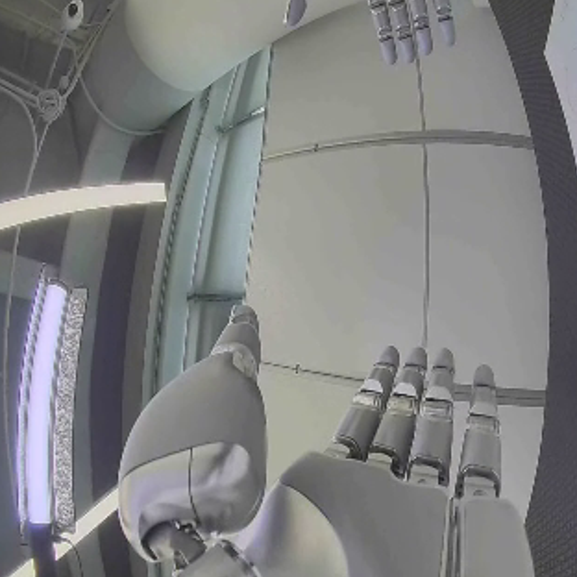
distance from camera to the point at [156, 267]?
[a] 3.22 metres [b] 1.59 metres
b
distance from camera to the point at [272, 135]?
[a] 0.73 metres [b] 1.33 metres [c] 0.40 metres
b
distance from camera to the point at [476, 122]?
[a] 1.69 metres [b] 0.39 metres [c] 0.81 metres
c
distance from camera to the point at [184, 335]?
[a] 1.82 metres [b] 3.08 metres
a
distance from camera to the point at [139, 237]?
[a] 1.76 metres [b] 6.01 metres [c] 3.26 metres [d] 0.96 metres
a
